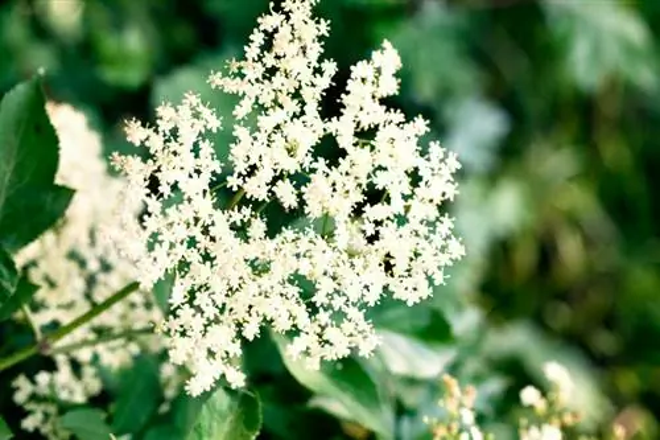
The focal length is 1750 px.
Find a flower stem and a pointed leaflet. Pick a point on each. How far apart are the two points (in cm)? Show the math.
Flower stem: pixel (99, 341), depth ≈ 63.0 cm
Pointed leaflet: pixel (345, 390), depth ≈ 63.0 cm
Difference across the image ≈ 9.0 cm
Depth difference = 63.0 − 63.0 = 0.0 cm
Total distance = √(difference across the image² + depth difference²) = √(9.0² + 0.0²) = 9.0 cm
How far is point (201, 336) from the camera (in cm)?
57.0
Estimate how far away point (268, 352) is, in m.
0.695
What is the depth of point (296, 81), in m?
0.584
